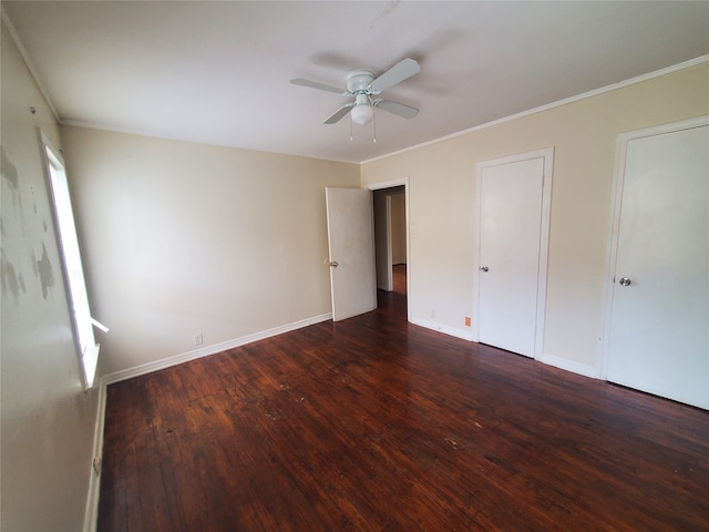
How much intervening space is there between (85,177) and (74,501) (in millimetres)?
2507

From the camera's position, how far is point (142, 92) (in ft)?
6.63

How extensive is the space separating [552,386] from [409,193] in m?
2.65

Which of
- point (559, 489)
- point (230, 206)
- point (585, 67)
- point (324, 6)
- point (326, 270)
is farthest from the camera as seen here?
point (326, 270)

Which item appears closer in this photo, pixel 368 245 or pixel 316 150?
pixel 316 150

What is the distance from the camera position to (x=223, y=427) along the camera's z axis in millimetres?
2104

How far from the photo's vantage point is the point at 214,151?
3.18 metres

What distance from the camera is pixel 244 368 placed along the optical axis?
117 inches

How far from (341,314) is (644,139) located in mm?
3640

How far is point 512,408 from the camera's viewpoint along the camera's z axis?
217 centimetres

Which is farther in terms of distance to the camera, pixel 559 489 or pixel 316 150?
pixel 316 150

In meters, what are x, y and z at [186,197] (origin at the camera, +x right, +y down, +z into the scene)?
(-1.79, -0.73, 3.02)

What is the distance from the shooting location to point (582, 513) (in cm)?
139

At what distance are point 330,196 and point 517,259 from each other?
2.50m

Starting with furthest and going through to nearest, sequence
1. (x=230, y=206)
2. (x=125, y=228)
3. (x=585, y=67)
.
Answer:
(x=230, y=206)
(x=125, y=228)
(x=585, y=67)

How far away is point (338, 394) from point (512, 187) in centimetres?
259

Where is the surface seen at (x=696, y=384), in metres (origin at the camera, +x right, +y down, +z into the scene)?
(2.49, 0.86, 2.06)

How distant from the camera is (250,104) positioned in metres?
2.25

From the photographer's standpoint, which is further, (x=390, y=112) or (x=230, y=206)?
(x=230, y=206)

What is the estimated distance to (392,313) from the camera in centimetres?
456

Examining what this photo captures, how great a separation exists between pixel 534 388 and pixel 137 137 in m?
4.31

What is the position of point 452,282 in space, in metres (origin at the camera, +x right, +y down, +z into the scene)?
(1.22, 0.20, 3.51)

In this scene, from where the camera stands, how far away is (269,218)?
12.0ft
